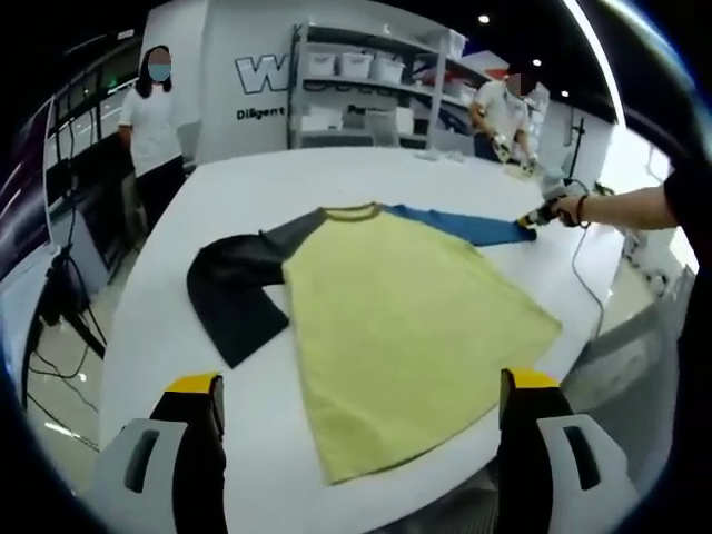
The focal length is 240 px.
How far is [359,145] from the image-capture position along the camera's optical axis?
2.51 m

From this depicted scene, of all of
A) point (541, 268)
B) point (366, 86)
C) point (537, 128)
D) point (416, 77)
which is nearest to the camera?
point (541, 268)

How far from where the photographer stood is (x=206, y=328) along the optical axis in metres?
0.23

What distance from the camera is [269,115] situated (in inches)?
79.42

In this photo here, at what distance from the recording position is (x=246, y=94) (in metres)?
1.75

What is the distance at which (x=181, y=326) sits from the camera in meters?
0.23

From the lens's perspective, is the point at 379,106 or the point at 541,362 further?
the point at 379,106

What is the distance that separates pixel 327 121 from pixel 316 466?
2323mm

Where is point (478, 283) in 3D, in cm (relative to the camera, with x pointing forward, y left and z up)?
(33.7, -18.4, -2.6)

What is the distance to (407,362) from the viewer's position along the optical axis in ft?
0.75

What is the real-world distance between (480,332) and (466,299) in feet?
0.19

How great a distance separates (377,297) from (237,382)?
7.62 inches

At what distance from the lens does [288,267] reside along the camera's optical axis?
1.004ft

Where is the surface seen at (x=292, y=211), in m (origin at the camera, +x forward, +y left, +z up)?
(0.467, 0.144, 0.113)

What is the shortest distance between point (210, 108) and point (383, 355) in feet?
8.92

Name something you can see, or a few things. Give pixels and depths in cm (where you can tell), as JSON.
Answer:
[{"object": "white table", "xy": [221, 200], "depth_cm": 50.4}, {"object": "person", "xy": [151, 112]}, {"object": "cable", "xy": [576, 268]}]

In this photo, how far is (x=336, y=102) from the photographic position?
223.8 centimetres

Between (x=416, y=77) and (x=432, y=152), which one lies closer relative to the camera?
(x=432, y=152)
